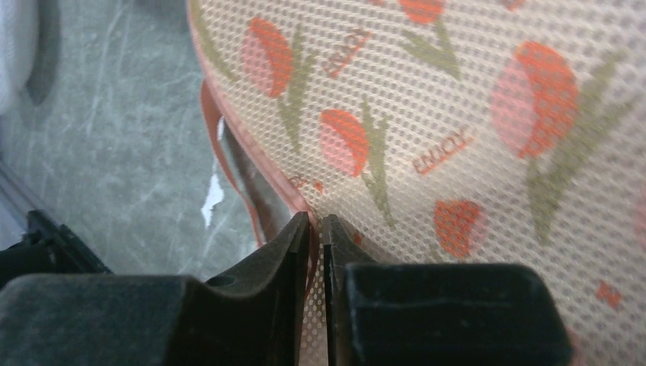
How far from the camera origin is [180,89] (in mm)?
228

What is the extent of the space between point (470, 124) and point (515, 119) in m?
0.013

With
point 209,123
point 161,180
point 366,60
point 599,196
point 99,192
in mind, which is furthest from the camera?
point 99,192

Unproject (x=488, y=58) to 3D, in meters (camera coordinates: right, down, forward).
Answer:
(0.050, -0.038, 0.102)

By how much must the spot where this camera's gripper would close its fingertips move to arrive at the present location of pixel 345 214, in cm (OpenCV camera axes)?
(1.2, -0.5, -1.3)

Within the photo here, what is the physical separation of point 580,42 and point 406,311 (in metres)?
0.100

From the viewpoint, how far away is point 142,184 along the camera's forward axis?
26.8 centimetres

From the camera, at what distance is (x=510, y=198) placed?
0.105m

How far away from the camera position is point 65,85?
34.4cm

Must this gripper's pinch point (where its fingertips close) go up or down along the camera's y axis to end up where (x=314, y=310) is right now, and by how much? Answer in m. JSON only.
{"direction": "down", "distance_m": 0.033}

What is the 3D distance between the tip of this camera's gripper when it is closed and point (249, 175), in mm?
61

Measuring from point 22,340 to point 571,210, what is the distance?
4.75 inches

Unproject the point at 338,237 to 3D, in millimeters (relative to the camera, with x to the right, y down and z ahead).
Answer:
(3, 19, 110)

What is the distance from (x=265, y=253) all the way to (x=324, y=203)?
1.93 inches

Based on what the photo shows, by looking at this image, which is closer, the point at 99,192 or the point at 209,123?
the point at 209,123

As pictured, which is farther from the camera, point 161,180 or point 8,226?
point 8,226

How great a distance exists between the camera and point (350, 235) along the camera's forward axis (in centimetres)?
13.5

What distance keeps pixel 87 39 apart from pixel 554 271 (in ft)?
1.282

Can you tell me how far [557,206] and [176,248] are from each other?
0.785ft

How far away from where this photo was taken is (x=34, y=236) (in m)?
0.397

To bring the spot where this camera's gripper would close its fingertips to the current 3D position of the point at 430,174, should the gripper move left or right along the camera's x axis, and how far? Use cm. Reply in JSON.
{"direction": "right", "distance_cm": 4.1}

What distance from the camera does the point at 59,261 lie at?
350 millimetres

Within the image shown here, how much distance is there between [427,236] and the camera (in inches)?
4.69

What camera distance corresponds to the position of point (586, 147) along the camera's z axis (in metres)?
0.094

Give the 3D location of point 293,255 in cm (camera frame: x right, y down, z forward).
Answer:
(-1.1, 2.2, 9.9)

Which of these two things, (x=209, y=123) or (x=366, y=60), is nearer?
(x=366, y=60)

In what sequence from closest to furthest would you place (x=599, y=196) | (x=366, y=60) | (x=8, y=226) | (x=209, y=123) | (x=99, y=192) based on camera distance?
(x=599, y=196)
(x=366, y=60)
(x=209, y=123)
(x=99, y=192)
(x=8, y=226)
